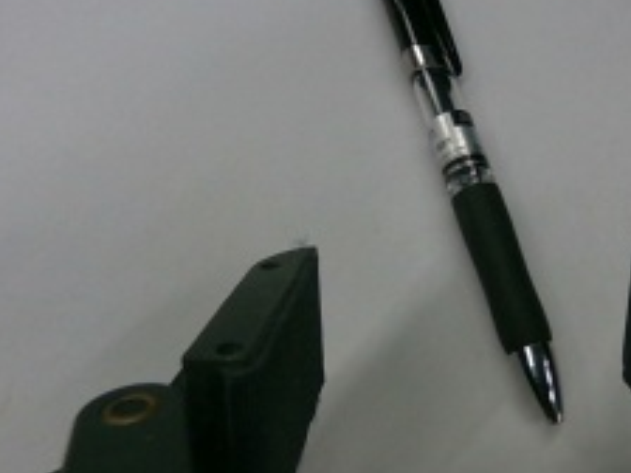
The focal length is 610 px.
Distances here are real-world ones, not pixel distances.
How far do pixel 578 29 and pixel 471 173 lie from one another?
0.068 meters

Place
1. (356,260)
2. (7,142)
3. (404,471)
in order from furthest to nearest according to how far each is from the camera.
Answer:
(7,142) > (356,260) > (404,471)

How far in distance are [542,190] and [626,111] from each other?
3.7 centimetres

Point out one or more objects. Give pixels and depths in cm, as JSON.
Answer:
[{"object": "pen", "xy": [471, 175], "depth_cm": 14.1}]

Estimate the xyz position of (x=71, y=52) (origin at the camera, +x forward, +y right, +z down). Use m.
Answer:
(0.179, -0.064, -0.049)

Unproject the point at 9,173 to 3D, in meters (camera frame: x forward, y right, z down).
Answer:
(0.164, -0.072, -0.015)

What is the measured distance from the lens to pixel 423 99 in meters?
0.156

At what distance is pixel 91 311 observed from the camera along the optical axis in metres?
0.147

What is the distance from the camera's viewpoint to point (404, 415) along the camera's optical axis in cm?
13.0

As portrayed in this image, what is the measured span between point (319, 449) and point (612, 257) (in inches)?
3.24

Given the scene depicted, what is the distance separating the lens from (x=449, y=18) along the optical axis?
17.5cm

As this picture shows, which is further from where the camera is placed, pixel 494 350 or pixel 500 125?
pixel 500 125

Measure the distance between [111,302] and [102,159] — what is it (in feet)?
0.126

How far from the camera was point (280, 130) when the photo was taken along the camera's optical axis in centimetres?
16.3

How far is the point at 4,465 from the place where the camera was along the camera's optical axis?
134mm

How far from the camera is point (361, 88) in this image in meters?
0.167

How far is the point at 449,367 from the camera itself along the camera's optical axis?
0.133 metres

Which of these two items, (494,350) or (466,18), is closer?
(494,350)
